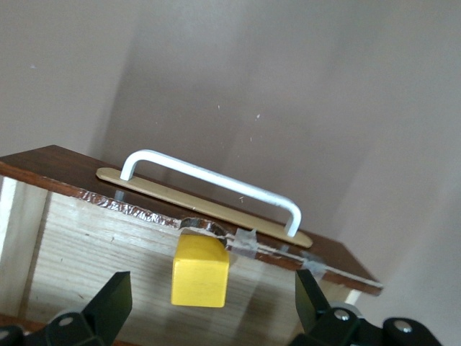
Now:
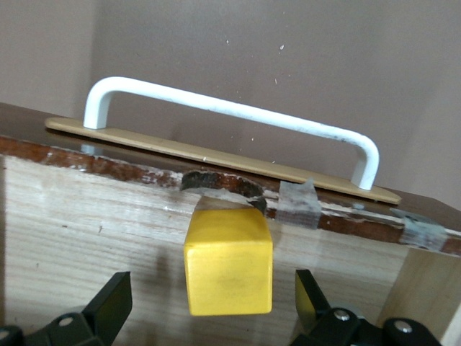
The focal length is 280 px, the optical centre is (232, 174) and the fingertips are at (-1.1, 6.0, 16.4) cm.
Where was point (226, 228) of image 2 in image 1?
[201, 250]
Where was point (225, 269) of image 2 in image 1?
[198, 277]
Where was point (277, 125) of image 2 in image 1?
[240, 191]
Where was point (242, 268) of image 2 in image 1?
[208, 277]
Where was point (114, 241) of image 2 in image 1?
[121, 248]
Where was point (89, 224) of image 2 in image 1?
[105, 235]
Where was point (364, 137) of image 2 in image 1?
[293, 205]
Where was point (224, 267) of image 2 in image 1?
[197, 275]
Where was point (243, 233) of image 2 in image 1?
[212, 255]
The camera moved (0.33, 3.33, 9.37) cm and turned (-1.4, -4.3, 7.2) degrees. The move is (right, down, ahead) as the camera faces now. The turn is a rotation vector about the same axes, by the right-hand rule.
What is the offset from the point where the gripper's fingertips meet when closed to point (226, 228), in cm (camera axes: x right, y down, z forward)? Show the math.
Same point in image 1: (201, 250)
Lens distortion: small, but the point shifts too little to triangulate reliably
Depth by eye: about 15.7 cm
Right of the camera = (x - centre x) * depth / focal length = (226 - 232) * 15.7 / 280 = -0.3 cm
Down from the camera = (y - centre y) * depth / focal length = (228 - 174) * 15.7 / 280 = 3.0 cm
From the fingertips = (right, down, depth) - fingertips = (-0.3, 3.0, 15.7) - (-1.1, 6.0, 16.4) = (0.8, -3.0, -0.7) cm
Is that point where the fingertips would close? no
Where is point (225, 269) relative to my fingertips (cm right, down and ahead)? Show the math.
Same point in image 1: (198, 277)
Lens distortion: small
Without the rotation = (198, 277) rotated by (1.4, 4.3, -7.2) degrees = (232, 271)
Disparity in x = 232 - 225 = 7 px, too small to triangulate
Depth by eye: about 14.7 cm
Right of the camera = (x - centre x) * depth / focal length = (225 - 232) * 14.7 / 280 = -0.4 cm
Down from the camera = (y - centre y) * depth / focal length = (269 - 174) * 14.7 / 280 = 5.0 cm
From the fingertips = (right, down, depth) - fingertips = (-0.4, 5.0, 14.7) - (-1.1, 6.0, 16.4) = (0.7, -1.0, -1.7) cm
Is that point where the fingertips would close? maybe
